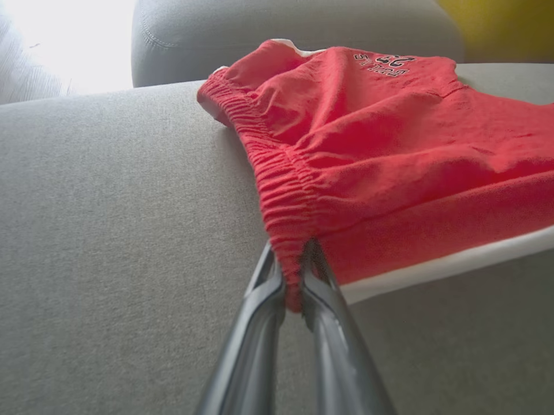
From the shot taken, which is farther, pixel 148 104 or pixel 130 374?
pixel 148 104

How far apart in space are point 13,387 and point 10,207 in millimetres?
118

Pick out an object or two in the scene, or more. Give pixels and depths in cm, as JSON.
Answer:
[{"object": "back cushion", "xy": [291, 29], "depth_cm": 40.4}]

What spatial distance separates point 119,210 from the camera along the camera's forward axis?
0.188 metres

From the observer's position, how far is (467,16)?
500mm

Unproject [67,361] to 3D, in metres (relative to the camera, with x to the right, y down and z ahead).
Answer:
(-0.103, 0.076, 0.140)

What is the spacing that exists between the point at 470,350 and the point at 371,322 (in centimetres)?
5.3

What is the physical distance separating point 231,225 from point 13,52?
4.173 ft

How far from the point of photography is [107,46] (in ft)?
3.135

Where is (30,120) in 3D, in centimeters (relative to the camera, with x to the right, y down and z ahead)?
(-22.0, -7.8, 24.9)

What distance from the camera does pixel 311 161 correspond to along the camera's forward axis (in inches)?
5.35

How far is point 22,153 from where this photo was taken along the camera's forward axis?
0.222 m

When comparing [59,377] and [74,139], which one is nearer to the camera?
[59,377]

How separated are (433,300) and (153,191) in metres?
0.189

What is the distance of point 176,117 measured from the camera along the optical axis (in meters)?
0.245

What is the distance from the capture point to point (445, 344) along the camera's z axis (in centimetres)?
14.3

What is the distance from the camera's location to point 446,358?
14.0cm

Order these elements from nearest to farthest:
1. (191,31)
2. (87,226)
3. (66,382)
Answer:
1. (66,382)
2. (87,226)
3. (191,31)
